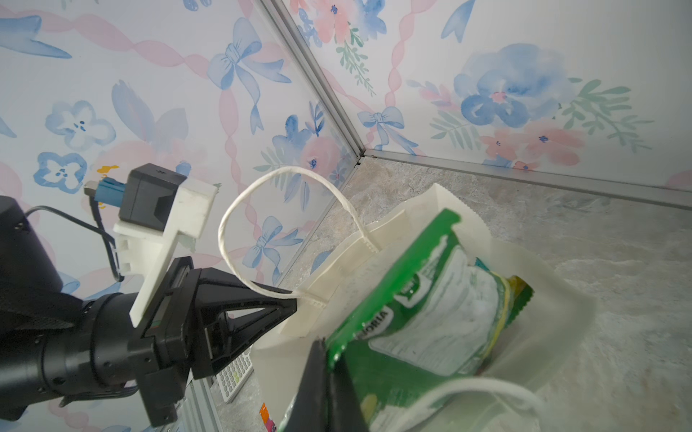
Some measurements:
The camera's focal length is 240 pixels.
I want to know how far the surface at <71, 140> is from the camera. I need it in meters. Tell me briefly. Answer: The camera sees the surface at <71, 140> at a depth of 0.377 m.
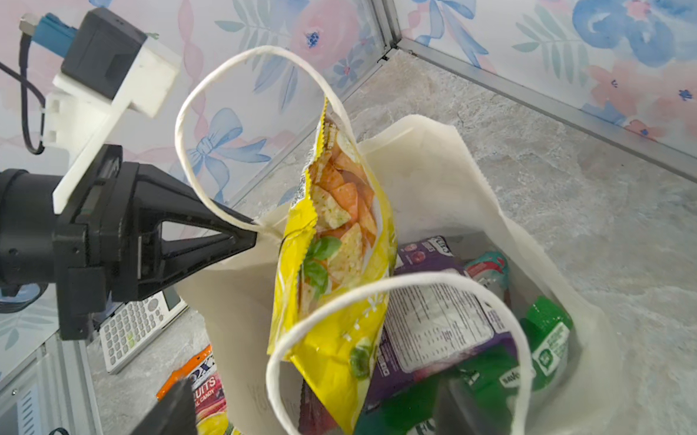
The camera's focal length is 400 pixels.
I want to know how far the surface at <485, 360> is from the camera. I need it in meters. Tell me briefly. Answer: The camera sees the surface at <485, 360> at a depth of 0.261 m.
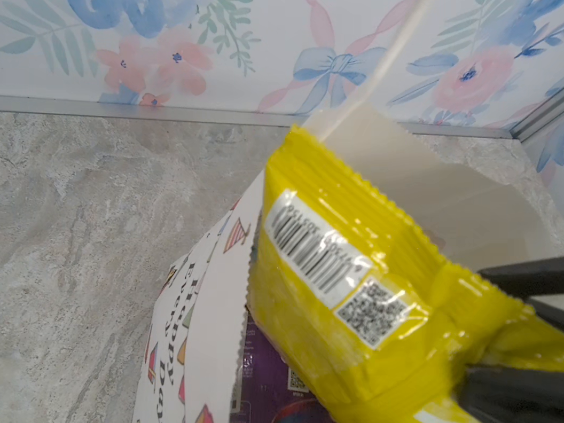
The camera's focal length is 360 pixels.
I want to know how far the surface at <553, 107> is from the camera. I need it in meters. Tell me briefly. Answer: The camera sees the surface at <553, 107> at a depth of 0.826 m.
